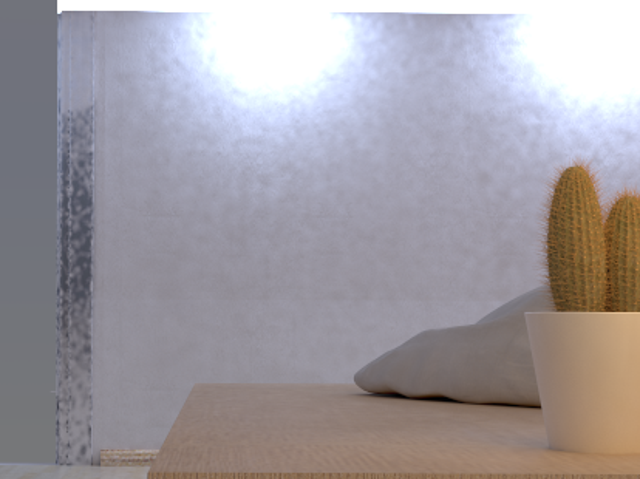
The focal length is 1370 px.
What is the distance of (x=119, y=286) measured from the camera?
3.91 meters

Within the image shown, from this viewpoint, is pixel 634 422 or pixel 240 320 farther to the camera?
pixel 240 320

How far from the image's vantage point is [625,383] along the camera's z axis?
4.18ft

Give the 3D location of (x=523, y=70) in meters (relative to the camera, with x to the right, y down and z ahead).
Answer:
(0.58, -0.49, 4.03)

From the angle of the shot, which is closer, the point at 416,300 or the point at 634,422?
the point at 634,422

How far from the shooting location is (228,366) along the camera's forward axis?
3.92 m

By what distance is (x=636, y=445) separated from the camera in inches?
50.7

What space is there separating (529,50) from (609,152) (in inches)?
14.7

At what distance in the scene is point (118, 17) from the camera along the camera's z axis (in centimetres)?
396

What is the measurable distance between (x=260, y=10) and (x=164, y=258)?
30.2 inches

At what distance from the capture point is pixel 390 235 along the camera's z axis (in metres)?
3.97

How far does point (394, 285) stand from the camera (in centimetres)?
397

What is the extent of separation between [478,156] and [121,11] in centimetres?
111

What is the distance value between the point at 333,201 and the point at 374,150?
0.19m

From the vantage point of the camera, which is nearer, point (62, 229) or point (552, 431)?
point (552, 431)

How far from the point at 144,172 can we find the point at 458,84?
0.94 meters

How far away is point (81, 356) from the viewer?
12.8 feet

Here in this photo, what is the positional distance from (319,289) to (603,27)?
44.0 inches

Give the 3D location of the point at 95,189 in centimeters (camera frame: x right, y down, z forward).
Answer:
(-65, -14, 392)

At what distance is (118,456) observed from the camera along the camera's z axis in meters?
3.87

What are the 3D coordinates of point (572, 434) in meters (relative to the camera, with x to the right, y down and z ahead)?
(0.24, 0.18, 1.29)
